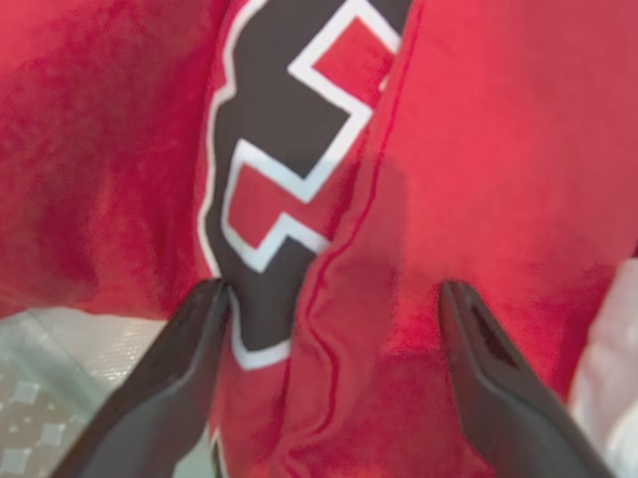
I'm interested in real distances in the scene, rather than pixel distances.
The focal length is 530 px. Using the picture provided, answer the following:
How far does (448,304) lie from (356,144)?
3.3cm

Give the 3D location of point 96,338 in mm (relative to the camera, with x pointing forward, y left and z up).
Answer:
(145, 61, -28)

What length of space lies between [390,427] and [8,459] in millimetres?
85

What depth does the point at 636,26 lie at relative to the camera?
10.8 centimetres

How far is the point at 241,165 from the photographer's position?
0.322ft

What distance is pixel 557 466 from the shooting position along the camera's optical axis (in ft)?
0.220

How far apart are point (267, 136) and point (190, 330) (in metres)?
0.037

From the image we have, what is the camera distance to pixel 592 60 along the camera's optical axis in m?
0.106

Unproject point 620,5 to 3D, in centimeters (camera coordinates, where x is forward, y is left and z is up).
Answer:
(10.7, -6.0, 4.7)

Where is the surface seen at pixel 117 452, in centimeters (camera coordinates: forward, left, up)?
(6.8, 2.6, -2.8)

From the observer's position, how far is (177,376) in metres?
0.079

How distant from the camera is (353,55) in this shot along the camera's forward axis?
0.315 feet

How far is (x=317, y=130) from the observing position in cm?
9.6

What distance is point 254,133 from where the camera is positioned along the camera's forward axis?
3.83 inches

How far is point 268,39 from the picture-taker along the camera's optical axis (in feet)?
0.320
